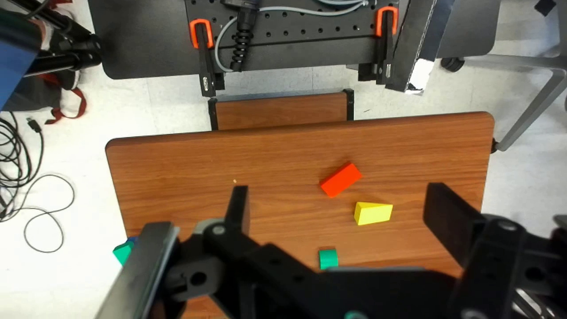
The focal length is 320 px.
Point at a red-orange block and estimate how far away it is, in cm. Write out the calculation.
Pixel: (347, 174)
Edge pixels: (324, 191), (356, 168)
Size in pixels = √((356 - 324)² + (191 - 168)²) = 39 px
Real size ≈ 6.1 cm
Depth = focal length · real size / size in pixels = 320 · 6.1 / 39 = 50.1 cm
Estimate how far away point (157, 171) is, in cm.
50.3
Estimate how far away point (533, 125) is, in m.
1.325
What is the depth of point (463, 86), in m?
1.268
